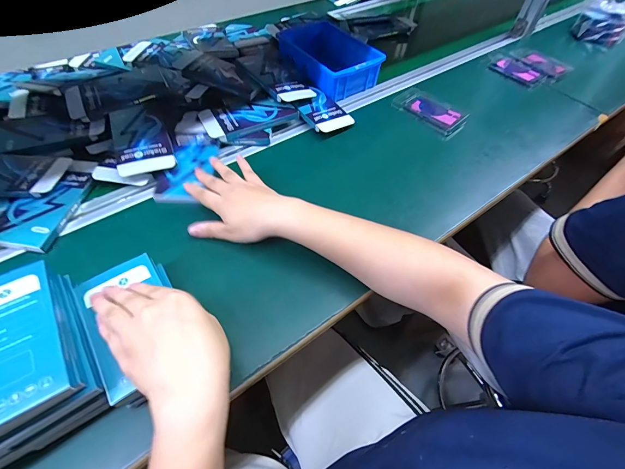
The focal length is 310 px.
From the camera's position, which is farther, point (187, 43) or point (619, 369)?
point (187, 43)

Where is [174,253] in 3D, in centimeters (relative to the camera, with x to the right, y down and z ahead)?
(-17.4, 2.4, 39.6)

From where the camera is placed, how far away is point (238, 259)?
1.265 feet

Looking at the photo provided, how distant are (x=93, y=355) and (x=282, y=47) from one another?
2.062ft

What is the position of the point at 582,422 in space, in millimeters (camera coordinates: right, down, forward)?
(156, 108, 182)

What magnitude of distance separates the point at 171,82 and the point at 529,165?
24.63 inches

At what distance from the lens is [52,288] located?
29.1cm

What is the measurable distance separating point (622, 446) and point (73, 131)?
679 mm

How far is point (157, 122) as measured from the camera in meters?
0.497

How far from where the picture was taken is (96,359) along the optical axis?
0.944ft

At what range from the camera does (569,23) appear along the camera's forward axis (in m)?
0.839

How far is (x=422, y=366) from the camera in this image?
36.97 inches

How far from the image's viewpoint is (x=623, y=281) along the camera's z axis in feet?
1.044

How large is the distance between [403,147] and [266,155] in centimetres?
23.7

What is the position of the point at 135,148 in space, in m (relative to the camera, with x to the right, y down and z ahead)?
(-0.257, -0.125, 0.457)

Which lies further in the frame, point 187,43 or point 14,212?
point 187,43

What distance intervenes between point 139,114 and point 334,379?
1.775 feet

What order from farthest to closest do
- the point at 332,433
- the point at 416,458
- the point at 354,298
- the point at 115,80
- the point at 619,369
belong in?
1. the point at 115,80
2. the point at 332,433
3. the point at 354,298
4. the point at 416,458
5. the point at 619,369

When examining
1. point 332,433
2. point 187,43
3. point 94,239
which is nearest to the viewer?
point 94,239

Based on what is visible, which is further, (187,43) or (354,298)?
(187,43)

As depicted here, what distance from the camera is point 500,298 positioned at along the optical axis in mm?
266

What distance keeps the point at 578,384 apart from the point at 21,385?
15.30 inches

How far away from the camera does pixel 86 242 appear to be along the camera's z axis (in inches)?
16.00
